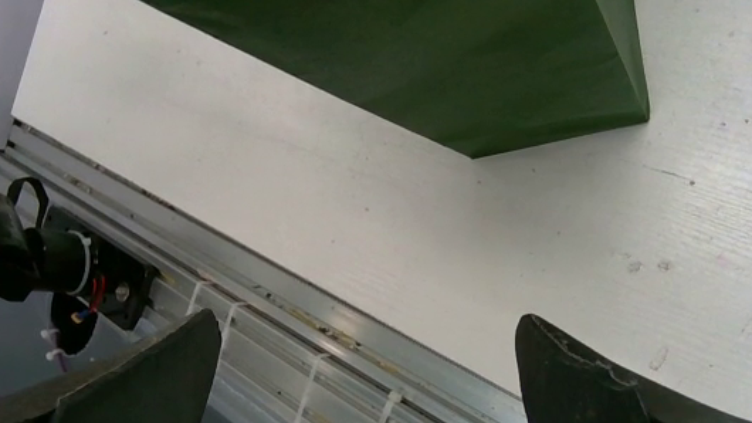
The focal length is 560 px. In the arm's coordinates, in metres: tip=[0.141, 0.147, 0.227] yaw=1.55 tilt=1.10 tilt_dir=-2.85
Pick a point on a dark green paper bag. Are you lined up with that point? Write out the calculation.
Dark green paper bag: at (481, 31)
Where the gripper would land if it went straight down: (565, 331)
Offset right in the image ≈ 0.014 m, ignoring height (the point only appears left of the landing spot because of the viewpoint)
Offset up in the image ≈ 0.106 m
Image right, in the arm's axes = (cos(yaw), sin(yaw)) = (cos(1.55), sin(1.55)) = (0.021, 1.000)
Image up, in the arm's axes = (-sin(yaw), cos(yaw)) = (-1.000, 0.021)
Move = offset right × image right + offset up × image up = 0.014 × (0.021, 1.000) + 0.106 × (-1.000, 0.021) = (-0.106, 0.016) m
Goal = tip + move = (0.141, 0.147) + (-0.106, 0.016) = (0.035, 0.163) m
Distance to move = √((-0.106)² + 0.016²) = 0.107 m
Lined up (within 0.02 m)? 0.107 ≥ 0.02, so no
